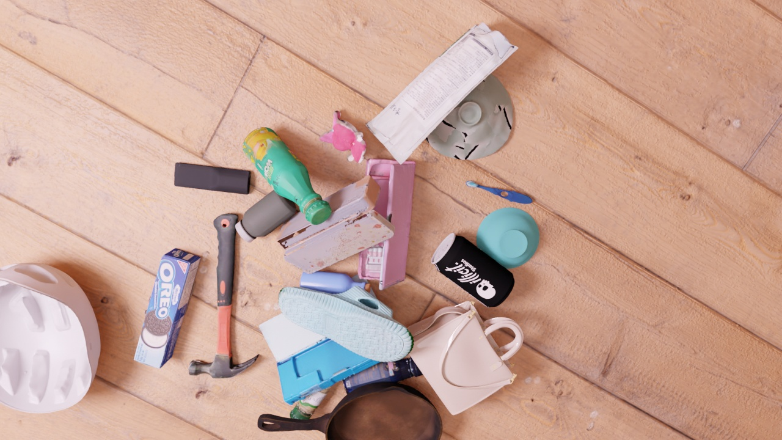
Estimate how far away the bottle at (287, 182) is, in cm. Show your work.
Opposite edges: (249, 133), (326, 220)
Actual size ≈ 20.1 cm
Size in the image = √((326 − 249)² + (220 − 133)²) = 116 px
Focal length ≈ 560 px
Depth = focal length × actual size / size in the image = 560 × 20.1 / 116 = 97.0 cm
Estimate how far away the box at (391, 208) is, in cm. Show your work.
Opposite edges: (391, 159), (380, 289)
Actual size ≈ 23.7 cm
Size in the image = √((391 − 380)² + (289 − 159)²) = 130 px
Depth = focal length × actual size / size in the image = 560 × 23.7 / 130 = 102.1 cm
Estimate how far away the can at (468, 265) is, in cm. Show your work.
Opposite edges: (439, 245), (508, 296)
Actual size ≈ 16.2 cm
Size in the image = √((508 − 439)² + (296 − 245)²) = 86 px
Depth = focal length × actual size / size in the image = 560 × 16.2 / 86 = 105.5 cm
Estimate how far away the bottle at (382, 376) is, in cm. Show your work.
Opposite edges: (343, 383), (417, 366)
Actual size ≈ 15.0 cm
Size in the image = √((417 − 343)² + (383 − 366)²) = 76 px
Depth = focal length × actual size / size in the image = 560 × 15.0 / 76 = 110.5 cm
